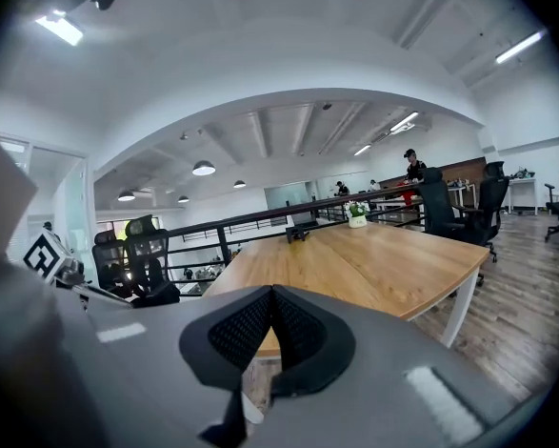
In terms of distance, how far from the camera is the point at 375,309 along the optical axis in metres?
0.271

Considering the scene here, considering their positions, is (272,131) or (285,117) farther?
(272,131)

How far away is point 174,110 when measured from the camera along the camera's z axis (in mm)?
1093

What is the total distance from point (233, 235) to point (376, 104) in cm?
767.1

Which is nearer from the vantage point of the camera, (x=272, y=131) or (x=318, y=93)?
(x=318, y=93)

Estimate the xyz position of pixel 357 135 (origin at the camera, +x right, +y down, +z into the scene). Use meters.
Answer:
(3.265, -3.577, 4.937)

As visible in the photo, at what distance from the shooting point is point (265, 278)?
527 mm

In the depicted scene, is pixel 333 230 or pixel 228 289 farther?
pixel 333 230

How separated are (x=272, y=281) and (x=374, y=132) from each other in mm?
6641

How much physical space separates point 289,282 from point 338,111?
4.982 meters

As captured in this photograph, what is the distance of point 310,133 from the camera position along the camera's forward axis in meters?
4.865

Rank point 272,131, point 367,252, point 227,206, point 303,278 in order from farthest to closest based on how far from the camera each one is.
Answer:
point 227,206
point 272,131
point 367,252
point 303,278

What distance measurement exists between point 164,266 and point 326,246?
1232 mm

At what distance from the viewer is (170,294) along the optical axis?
0.836 meters

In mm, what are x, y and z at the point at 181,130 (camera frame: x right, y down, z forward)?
(-1162, -1104, 1292)

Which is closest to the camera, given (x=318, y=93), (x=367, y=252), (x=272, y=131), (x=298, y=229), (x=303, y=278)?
(x=303, y=278)

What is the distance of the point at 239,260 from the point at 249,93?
154.7cm

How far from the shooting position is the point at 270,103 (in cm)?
126.8

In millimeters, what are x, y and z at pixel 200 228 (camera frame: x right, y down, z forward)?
(-796, 51, 1338)

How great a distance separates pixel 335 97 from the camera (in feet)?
4.175

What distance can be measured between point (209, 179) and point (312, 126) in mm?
5336

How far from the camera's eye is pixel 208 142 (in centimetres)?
396.8

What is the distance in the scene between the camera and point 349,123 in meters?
3.904
